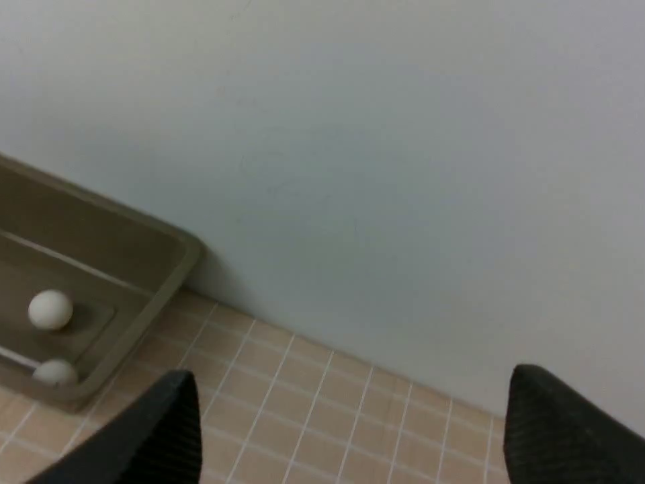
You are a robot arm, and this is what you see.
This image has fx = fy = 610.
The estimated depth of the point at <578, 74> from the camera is 41.5 cm.
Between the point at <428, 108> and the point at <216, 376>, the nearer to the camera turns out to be the point at <428, 108>.
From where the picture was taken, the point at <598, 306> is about 54.1 cm away.
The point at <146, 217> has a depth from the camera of 64.7 cm.
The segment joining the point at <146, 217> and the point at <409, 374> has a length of 33.7 cm.
